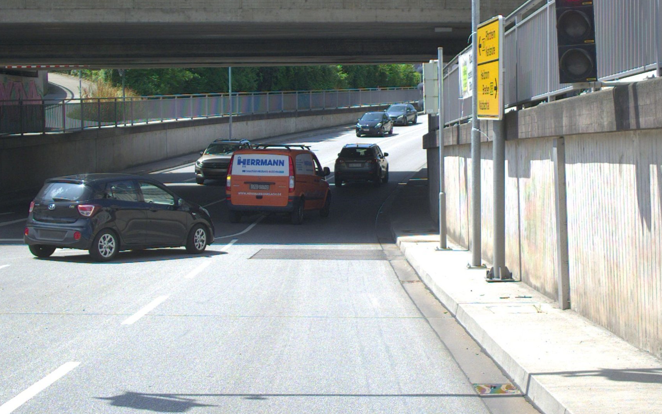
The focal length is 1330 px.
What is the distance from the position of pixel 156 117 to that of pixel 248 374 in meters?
52.8

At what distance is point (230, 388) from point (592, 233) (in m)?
4.59

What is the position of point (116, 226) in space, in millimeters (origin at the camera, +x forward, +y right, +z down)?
(22682, -3666, 321)

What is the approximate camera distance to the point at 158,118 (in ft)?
207

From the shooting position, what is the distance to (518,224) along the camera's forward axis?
18331 millimetres

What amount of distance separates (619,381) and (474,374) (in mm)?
1635

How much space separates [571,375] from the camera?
950 cm

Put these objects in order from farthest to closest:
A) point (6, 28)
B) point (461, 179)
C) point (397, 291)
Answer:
1. point (6, 28)
2. point (461, 179)
3. point (397, 291)

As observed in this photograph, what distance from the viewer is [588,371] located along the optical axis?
9655 mm

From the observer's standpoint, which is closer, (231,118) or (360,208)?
(360,208)

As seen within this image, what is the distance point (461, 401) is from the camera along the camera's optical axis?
9.23 m

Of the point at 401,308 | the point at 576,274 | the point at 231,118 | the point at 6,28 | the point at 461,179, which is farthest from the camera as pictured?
the point at 231,118

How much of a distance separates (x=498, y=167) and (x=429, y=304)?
14.8ft

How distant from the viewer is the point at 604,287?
1243cm

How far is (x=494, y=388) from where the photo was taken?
32.6 ft

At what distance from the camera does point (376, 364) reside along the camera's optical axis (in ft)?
36.6

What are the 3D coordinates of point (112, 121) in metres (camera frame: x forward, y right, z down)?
(56.59, -9.28, -3.62)

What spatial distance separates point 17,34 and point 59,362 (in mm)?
27388

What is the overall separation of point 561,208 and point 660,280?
14.4 feet

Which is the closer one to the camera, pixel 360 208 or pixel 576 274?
pixel 576 274

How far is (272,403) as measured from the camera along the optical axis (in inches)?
358

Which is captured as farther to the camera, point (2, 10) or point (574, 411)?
point (2, 10)

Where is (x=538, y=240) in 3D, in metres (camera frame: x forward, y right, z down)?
(16.44, 2.58, 0.41)
